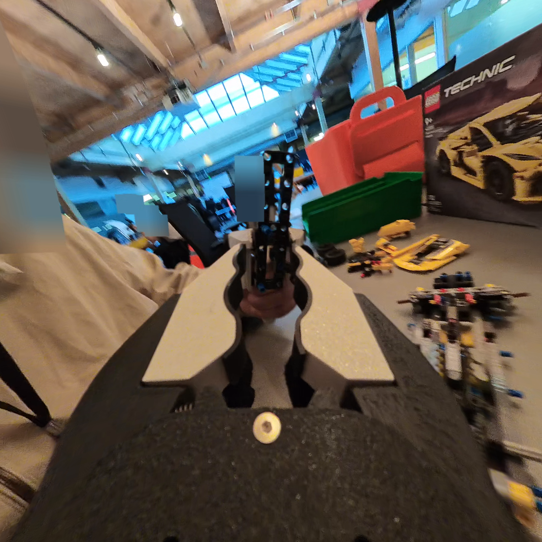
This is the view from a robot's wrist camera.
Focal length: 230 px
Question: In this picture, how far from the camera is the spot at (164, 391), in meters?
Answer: 0.060 meters

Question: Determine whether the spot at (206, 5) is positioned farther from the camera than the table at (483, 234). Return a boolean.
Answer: True

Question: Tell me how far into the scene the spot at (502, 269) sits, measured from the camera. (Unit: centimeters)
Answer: 30.4 centimeters

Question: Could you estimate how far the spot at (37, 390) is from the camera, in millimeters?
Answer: 234 millimeters

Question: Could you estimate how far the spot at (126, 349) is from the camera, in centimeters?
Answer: 7.1 centimeters

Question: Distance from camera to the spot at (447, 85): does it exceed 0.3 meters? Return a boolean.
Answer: True

